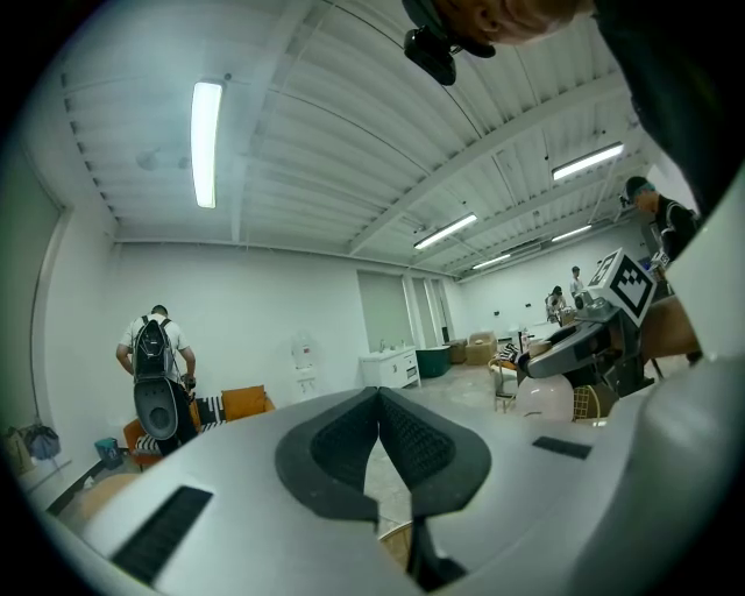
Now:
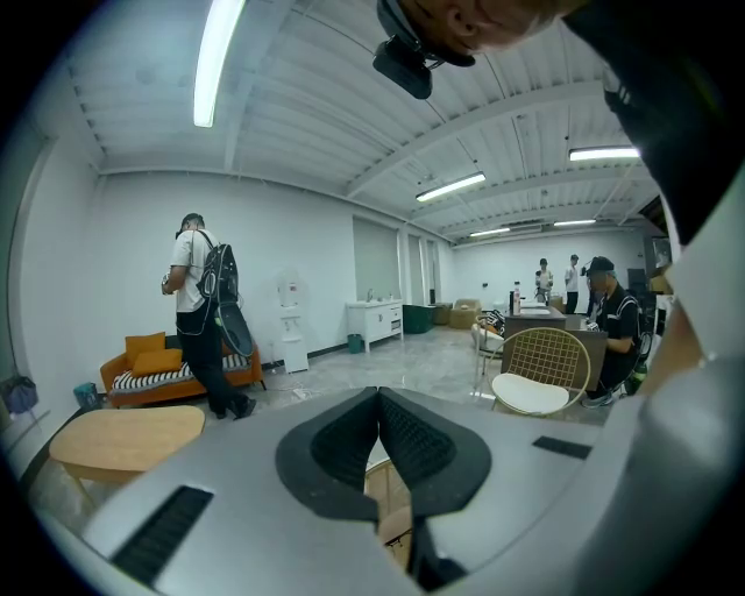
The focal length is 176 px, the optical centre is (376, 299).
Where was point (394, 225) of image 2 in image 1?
[397, 272]
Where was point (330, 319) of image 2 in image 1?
[345, 376]
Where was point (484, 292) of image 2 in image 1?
[497, 321]
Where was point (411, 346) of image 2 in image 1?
[429, 392]
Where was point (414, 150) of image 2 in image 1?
[406, 206]
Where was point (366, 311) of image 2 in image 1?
[379, 364]
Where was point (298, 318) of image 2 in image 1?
[313, 379]
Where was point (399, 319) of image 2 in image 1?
[414, 366]
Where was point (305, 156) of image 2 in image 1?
[306, 223]
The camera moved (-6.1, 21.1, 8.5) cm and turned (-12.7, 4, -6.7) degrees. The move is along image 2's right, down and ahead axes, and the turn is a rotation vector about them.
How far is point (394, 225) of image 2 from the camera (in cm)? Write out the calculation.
Match in image 1: (397, 272)
Lens distortion: small
Without the rotation = (397, 272) rotated by (12.7, -4, 6.7) degrees = (391, 232)
Disparity in y = 232 − 225 = 7 px, too small to triangulate
Depth by eye ≈ 400.3 cm
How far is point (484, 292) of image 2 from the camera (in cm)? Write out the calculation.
Match in image 1: (497, 321)
Lens distortion: too large to triangulate
Depth by eye ≈ 526.5 cm
